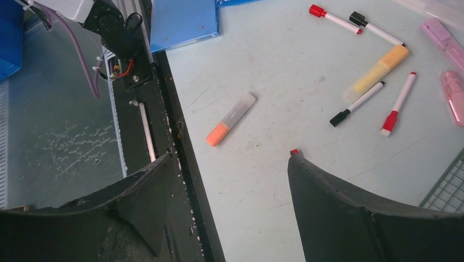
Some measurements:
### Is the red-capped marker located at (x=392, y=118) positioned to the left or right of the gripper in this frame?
Right, as far as I can tell.

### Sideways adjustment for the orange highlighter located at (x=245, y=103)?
Close to 0.9 in right.

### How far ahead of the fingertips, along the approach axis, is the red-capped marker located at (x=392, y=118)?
6.1 in or so.

